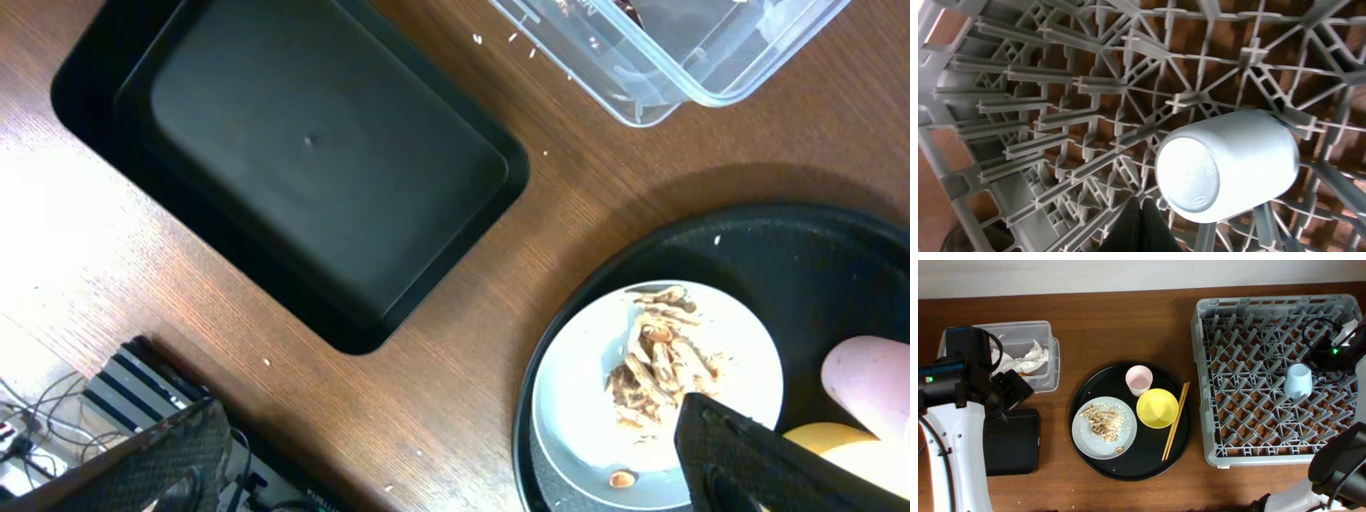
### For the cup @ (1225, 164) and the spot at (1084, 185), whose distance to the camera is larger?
spot at (1084, 185)

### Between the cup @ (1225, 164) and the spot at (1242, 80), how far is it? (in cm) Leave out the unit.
10.5

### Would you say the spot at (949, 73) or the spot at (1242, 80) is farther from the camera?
spot at (949, 73)

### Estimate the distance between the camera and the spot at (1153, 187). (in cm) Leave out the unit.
25.0

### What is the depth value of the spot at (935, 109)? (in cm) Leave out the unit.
28.6

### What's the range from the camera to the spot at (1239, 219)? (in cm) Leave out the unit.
22.3

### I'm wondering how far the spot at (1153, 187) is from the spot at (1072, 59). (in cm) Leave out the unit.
17.8

